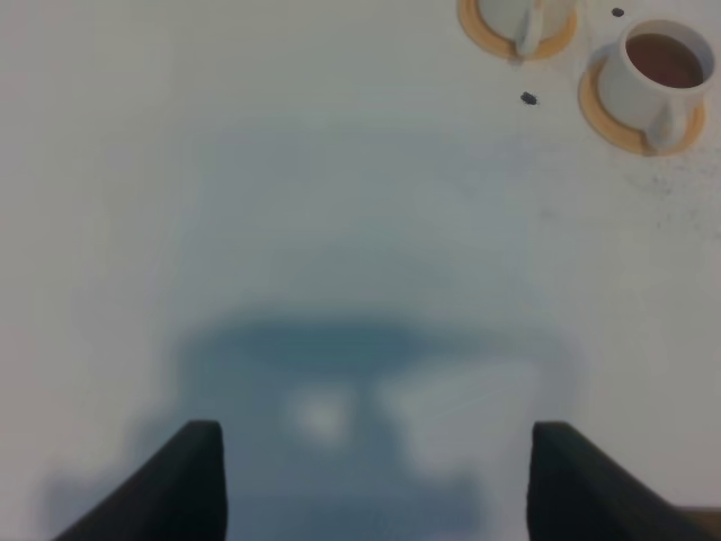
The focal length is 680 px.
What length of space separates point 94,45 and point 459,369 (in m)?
0.283

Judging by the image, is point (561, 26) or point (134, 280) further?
point (561, 26)

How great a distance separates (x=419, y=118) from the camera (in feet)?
1.328

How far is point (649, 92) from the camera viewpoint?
14.76 inches

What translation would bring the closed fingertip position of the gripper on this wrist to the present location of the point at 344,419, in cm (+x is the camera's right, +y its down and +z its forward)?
(-1.4, 4.0, 20.5)

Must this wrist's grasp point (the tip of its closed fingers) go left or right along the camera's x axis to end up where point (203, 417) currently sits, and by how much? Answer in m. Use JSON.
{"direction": "left", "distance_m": 0.081}

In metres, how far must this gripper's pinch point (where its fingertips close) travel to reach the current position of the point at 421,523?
0.207

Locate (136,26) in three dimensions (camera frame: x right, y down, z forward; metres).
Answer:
(-0.138, -0.149, 0.415)

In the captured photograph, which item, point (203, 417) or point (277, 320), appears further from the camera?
point (277, 320)

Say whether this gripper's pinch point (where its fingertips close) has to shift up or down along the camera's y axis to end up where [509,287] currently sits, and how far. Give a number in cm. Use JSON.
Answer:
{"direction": "up", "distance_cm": 2.3}

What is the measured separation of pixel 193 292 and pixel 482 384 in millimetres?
154

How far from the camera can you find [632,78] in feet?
1.236

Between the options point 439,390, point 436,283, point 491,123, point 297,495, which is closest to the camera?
point 297,495

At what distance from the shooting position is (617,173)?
0.401 meters

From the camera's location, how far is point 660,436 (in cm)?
33.8

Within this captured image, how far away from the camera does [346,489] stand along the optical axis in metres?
0.316

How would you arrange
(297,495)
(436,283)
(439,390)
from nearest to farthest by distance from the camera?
(297,495), (439,390), (436,283)

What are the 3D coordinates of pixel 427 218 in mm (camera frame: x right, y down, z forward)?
(34, -31, 378)

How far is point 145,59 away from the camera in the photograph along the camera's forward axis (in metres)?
0.406

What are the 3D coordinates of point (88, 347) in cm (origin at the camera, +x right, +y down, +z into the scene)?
(-13.5, 3.5, 33.3)

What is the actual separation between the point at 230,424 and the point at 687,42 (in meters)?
0.327

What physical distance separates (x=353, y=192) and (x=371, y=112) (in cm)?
5.6

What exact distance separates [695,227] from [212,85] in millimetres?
289

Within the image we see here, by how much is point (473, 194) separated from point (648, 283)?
0.347 feet

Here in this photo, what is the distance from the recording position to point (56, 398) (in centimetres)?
32.2

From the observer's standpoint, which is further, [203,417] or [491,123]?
[491,123]

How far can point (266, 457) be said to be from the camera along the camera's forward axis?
31.9 centimetres
